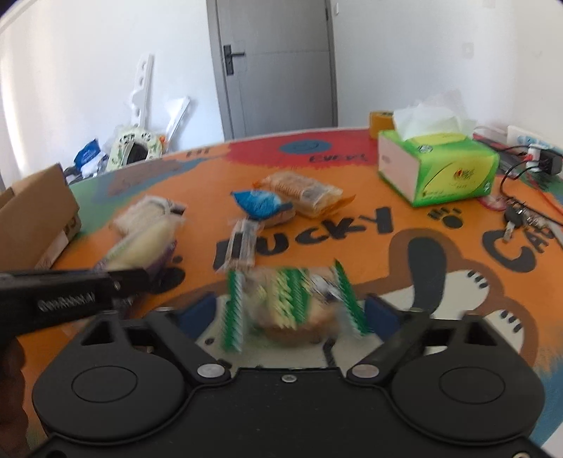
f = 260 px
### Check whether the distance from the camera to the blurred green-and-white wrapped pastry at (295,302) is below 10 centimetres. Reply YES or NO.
NO

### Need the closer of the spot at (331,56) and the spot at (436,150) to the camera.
The spot at (436,150)

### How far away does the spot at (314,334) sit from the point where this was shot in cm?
Approximately 15 centimetres

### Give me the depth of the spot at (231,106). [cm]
Approximately 169 centimetres

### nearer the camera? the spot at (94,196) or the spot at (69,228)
The spot at (69,228)

